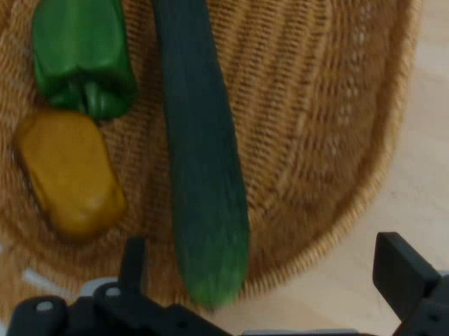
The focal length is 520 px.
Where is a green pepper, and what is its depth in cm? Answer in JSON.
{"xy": [82, 50], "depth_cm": 32.1}
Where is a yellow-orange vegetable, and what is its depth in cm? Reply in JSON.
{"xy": [70, 175], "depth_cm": 30.6}
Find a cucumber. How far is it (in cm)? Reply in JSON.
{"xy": [200, 149], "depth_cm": 27.4}
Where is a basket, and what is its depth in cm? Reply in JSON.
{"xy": [313, 114], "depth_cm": 35.8}
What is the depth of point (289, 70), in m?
0.374
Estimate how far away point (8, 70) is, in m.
0.353
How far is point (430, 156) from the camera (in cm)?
34.9
